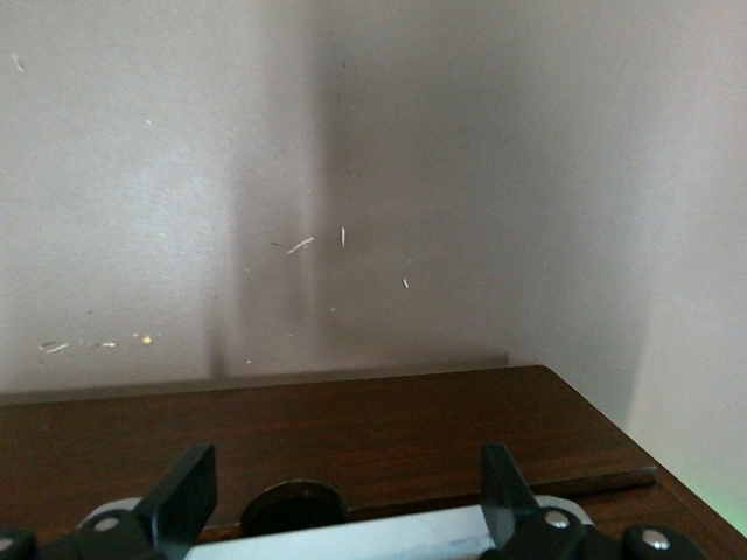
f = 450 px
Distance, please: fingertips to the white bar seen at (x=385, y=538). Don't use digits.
Four centimetres.

